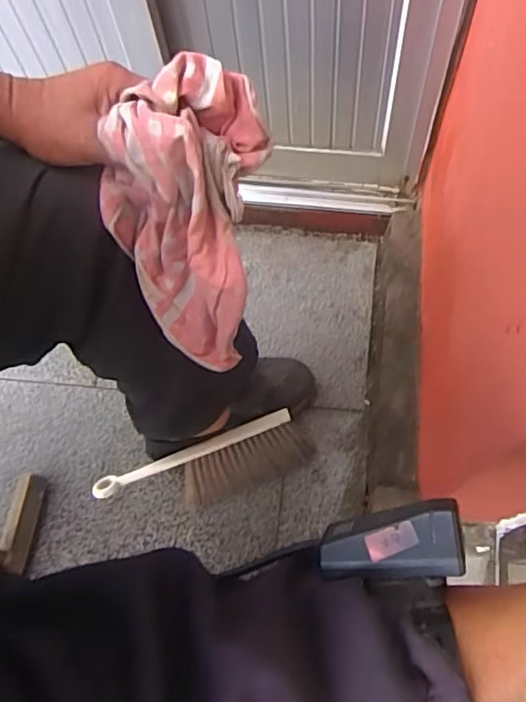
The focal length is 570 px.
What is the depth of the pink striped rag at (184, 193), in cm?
45.7
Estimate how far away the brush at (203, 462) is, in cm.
79.4
